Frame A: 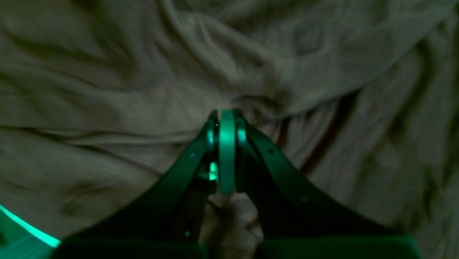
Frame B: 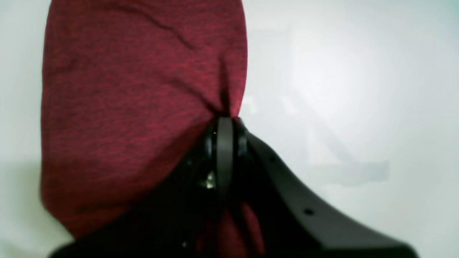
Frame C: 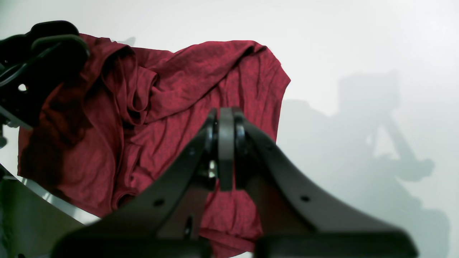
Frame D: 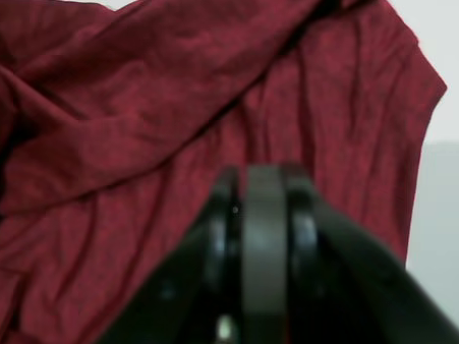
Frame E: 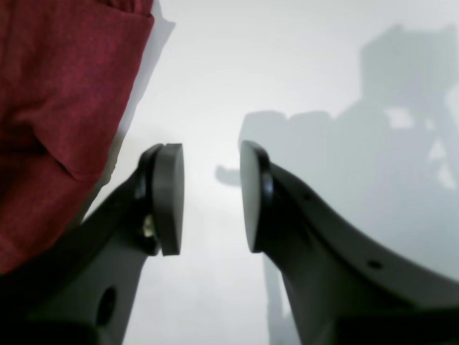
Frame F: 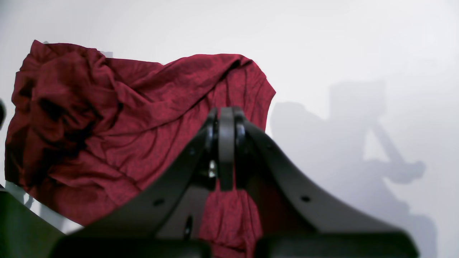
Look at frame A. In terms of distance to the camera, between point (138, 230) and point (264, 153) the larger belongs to point (264, 153).
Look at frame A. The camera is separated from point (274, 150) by 8 centimeters.
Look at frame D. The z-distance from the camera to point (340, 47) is 22 centimeters.
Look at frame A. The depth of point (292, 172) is 7 centimeters.
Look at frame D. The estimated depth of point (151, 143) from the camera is 24 centimeters.
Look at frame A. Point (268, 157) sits 8 centimeters from the camera.
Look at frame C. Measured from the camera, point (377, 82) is 18 centimeters away.
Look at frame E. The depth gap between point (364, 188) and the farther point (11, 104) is 4 centimeters.
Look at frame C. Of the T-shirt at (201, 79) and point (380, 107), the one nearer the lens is point (380, 107).
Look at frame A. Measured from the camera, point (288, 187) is 6 centimeters away.
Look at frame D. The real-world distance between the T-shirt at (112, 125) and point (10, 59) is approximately 6 centimeters.
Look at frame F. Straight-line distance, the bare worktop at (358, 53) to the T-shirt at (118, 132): 29 centimeters.
